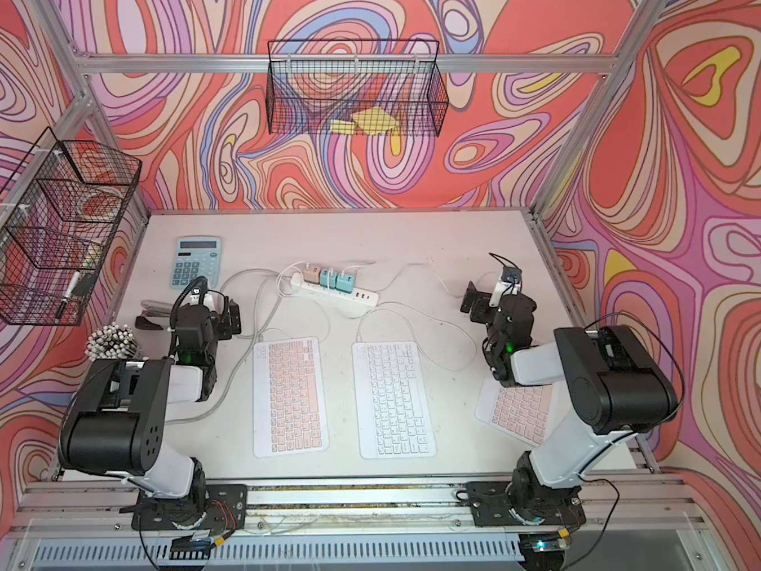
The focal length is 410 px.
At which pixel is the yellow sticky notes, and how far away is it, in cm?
(375, 119), 92.6 cm
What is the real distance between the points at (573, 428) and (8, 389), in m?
0.921
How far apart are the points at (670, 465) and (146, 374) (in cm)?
98.3
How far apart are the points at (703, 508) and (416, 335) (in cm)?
58.0
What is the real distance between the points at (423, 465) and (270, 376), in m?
0.357
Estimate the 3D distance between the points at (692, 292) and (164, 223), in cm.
125.4
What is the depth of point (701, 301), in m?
0.727
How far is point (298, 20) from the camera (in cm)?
86.9
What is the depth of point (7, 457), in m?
0.735
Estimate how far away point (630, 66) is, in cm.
90.1
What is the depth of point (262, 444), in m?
0.822
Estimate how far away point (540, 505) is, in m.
0.691
